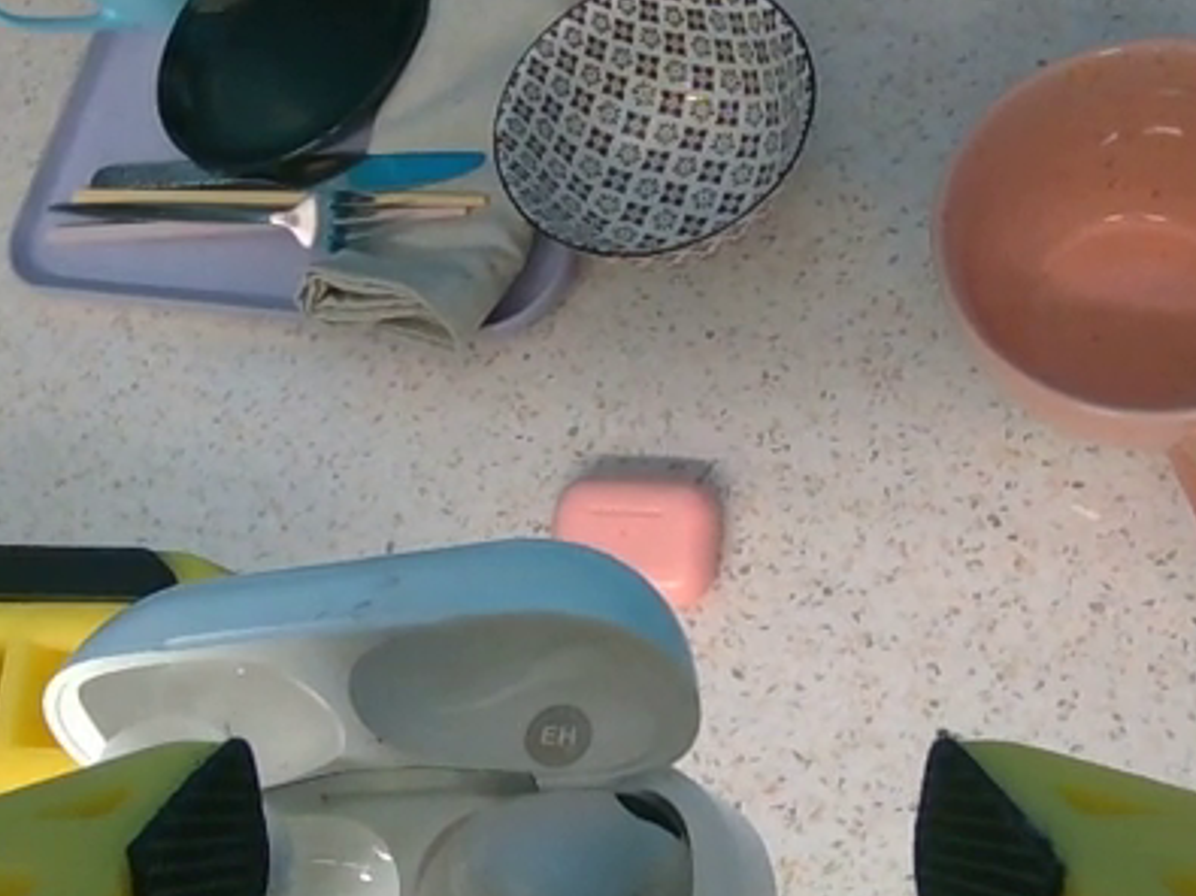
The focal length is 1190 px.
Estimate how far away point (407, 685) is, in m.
0.103
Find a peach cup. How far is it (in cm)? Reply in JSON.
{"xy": [1164, 225], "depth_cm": 39.0}
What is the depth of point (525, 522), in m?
0.446
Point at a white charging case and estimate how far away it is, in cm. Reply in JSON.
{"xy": [404, 694], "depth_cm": 10.4}
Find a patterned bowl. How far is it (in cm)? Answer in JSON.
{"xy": [655, 119], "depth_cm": 47.2}
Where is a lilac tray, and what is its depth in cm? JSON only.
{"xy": [110, 122], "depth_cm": 60.5}
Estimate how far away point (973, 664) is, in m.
0.372
